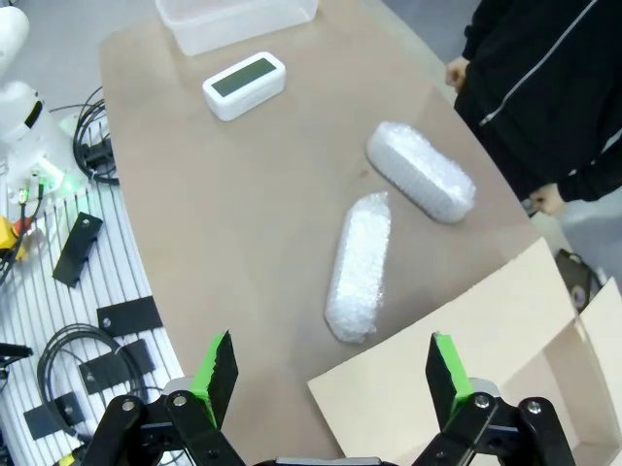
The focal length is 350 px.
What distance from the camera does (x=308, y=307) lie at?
460 millimetres

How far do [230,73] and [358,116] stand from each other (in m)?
0.23

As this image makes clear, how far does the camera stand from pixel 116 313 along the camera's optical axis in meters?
0.56

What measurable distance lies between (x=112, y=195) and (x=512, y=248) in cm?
76.5

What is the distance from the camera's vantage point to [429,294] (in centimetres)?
47.8

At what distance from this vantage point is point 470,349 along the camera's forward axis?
1.103 ft

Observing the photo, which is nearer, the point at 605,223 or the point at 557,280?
the point at 557,280

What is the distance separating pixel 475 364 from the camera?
0.33m

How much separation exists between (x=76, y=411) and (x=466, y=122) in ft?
3.39

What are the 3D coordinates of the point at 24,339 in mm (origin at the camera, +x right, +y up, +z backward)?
(-589, -203, -531)

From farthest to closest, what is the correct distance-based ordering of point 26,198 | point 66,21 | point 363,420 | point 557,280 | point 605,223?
1. point 66,21
2. point 605,223
3. point 26,198
4. point 557,280
5. point 363,420

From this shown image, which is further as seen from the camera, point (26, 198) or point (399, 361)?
point (26, 198)

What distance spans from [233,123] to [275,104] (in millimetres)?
80

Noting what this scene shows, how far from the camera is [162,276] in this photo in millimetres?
460

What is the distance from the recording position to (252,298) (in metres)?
0.46

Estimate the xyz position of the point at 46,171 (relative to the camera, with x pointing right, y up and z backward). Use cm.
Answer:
(-55.9, 14.6, -58.5)

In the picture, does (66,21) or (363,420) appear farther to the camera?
(66,21)

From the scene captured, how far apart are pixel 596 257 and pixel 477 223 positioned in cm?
176.0

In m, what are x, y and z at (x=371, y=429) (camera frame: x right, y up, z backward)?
(0.059, -0.185, -0.307)

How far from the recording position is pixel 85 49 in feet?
5.79

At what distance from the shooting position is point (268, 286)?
1.530 ft

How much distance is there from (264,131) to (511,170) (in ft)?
1.70

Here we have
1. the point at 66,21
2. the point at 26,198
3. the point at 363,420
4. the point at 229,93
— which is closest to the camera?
the point at 363,420
